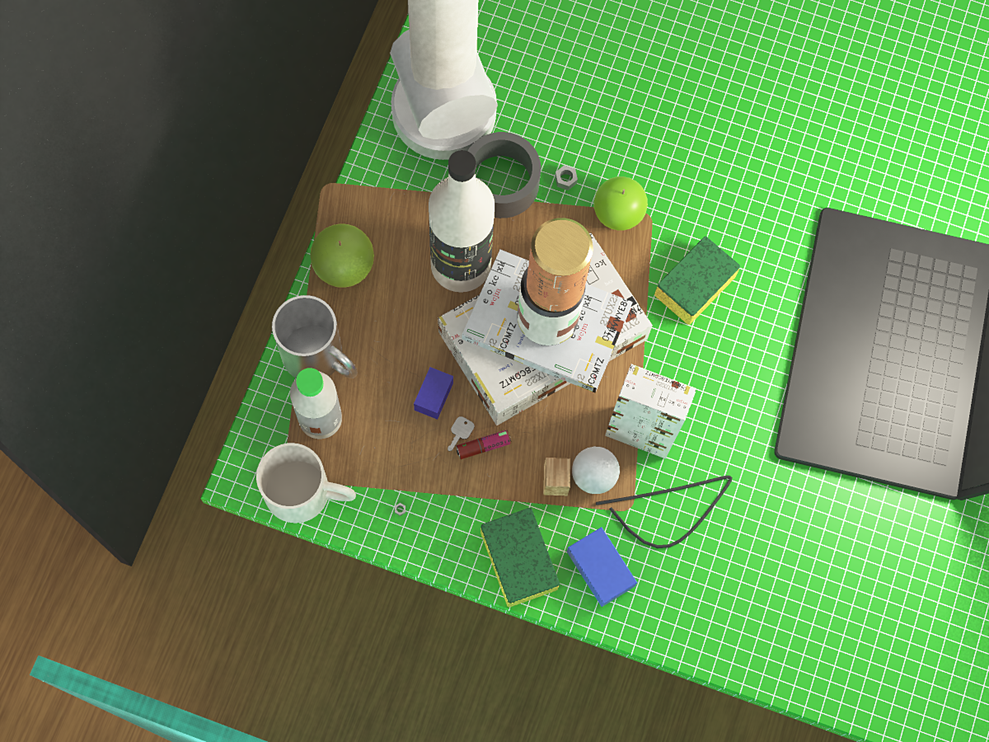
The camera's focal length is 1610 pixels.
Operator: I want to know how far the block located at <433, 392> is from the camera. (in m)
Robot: 1.94 m
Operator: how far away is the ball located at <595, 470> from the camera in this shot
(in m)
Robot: 1.89 m
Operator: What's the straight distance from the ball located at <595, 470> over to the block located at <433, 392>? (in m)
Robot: 0.22 m
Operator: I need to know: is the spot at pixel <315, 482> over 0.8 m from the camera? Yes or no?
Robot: yes
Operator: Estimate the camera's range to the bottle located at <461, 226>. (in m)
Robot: 1.82 m
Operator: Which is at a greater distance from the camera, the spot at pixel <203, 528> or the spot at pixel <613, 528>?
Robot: the spot at pixel <203, 528>
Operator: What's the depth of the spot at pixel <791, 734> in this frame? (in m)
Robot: 2.75 m
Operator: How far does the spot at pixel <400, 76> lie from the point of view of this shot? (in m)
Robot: 1.99 m
